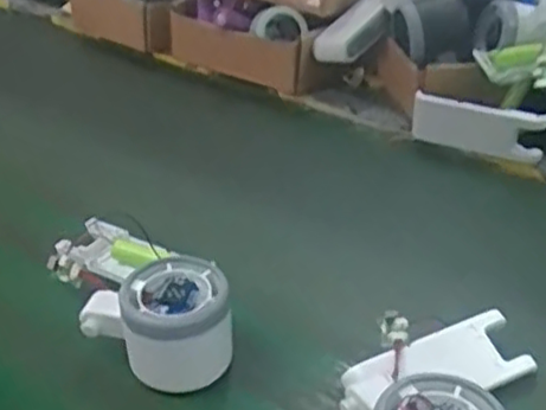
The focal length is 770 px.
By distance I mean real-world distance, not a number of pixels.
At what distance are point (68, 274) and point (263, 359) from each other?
0.430 feet

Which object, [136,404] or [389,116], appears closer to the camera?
[136,404]

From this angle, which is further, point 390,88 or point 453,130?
point 390,88

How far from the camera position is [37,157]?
0.928 metres

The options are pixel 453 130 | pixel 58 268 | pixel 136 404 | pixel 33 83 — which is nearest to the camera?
pixel 136 404

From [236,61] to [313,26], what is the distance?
8.1 cm

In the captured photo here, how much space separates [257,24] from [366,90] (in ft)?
0.402

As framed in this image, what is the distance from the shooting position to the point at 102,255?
516mm

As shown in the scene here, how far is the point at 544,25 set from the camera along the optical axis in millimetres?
613

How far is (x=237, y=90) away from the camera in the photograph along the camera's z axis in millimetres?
739

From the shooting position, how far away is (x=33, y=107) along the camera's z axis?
93.1 cm

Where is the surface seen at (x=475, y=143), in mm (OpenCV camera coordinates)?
(161, -48, 613)

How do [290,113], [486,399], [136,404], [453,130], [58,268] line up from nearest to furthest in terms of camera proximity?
1. [486,399]
2. [136,404]
3. [58,268]
4. [453,130]
5. [290,113]

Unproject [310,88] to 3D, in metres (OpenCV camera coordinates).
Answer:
(0.035, -0.108, 0.710)

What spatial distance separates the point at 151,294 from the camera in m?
0.416

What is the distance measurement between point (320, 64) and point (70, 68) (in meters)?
0.367

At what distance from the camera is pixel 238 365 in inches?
17.01

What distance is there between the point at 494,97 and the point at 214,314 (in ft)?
1.108

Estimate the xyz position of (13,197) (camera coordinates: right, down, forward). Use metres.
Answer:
(-0.305, -0.009, 0.898)

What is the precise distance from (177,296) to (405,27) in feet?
1.147

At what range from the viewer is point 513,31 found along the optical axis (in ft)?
2.060

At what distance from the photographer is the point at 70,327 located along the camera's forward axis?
433 millimetres
